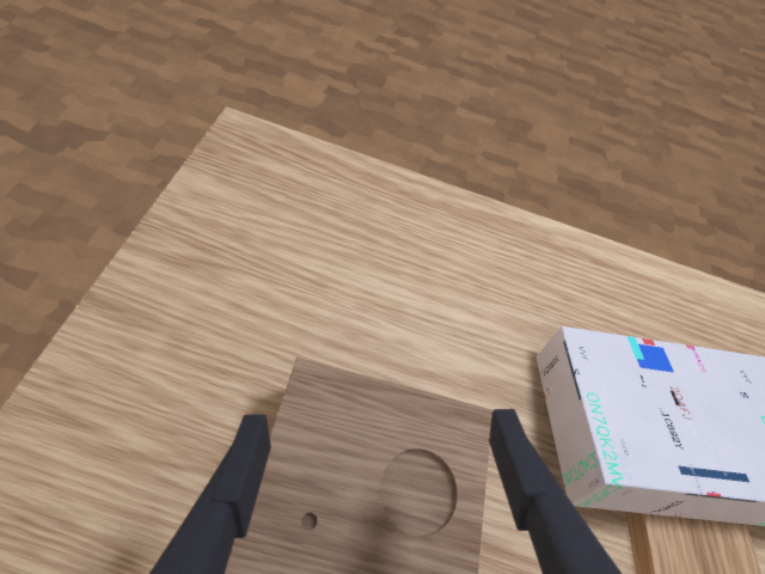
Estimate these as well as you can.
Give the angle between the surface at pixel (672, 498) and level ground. 77°.
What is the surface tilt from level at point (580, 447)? 90°.
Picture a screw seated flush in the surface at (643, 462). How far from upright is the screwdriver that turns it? 12°.
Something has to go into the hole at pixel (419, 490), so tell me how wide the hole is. 1.5 inches.
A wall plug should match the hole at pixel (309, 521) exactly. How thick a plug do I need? 0.3 inches.
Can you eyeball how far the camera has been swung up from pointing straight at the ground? 30°.
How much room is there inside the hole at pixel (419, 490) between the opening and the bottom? 0.2 inches.
